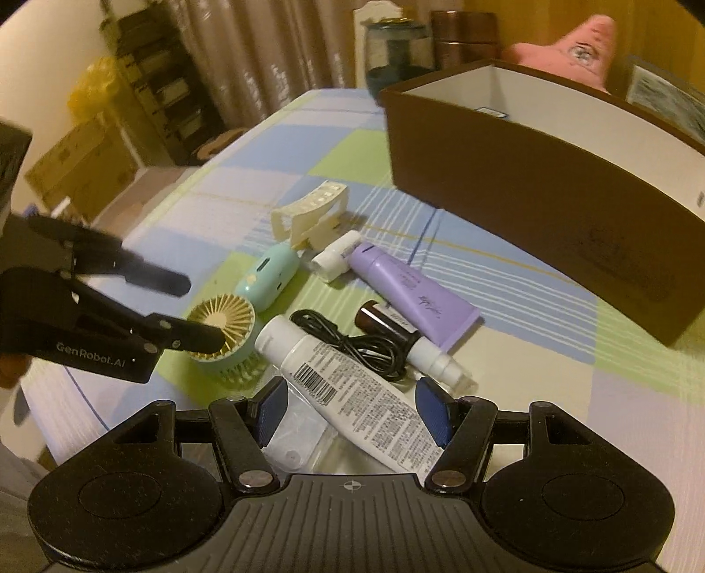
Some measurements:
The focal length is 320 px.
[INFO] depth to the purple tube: 242 mm.
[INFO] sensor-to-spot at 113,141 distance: 1085 mm.
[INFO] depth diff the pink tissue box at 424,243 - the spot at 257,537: Not in frame.
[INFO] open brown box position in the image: 550,194
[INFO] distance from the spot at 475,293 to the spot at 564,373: 98 mm.
